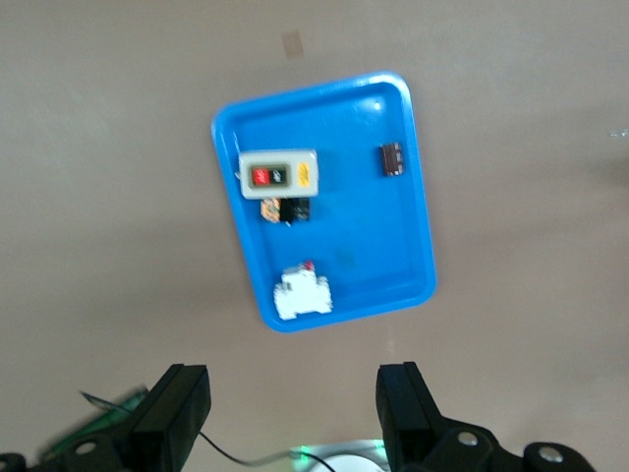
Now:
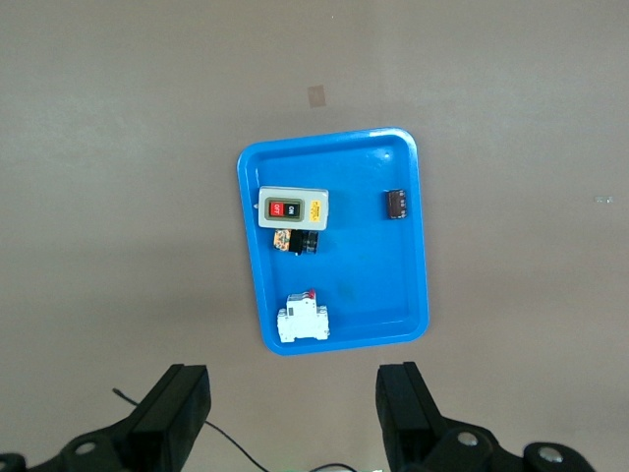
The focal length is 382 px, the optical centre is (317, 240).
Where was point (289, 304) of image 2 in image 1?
[285, 278]
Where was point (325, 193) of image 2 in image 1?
[313, 154]
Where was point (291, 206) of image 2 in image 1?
[276, 172]
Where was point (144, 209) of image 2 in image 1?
[117, 191]
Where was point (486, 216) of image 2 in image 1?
[490, 164]
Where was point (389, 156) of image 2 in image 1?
[380, 106]
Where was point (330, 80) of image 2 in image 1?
[306, 23]
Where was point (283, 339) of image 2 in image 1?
[283, 316]
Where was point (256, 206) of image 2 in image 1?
[237, 175]
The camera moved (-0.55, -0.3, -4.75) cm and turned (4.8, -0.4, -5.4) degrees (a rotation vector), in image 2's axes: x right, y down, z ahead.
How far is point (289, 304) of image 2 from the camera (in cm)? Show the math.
In image 1: (285, 278)
Lens distortion: small
With the camera's turn undone = (285, 278) rotated by (-4.8, 0.4, 5.4) degrees = (282, 307)
Shift in x = 282 − 289 = -7 px, too small to triangulate
Depth ≈ 58.4 cm
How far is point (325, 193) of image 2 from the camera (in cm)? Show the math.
In image 1: (313, 154)
Lens distortion: small
With the camera's turn undone = (313, 154) rotated by (-4.8, 0.4, 5.4) degrees = (322, 187)
Shift in y = 187 − 193 = -6 px, too small to triangulate
Depth ≈ 54.1 cm
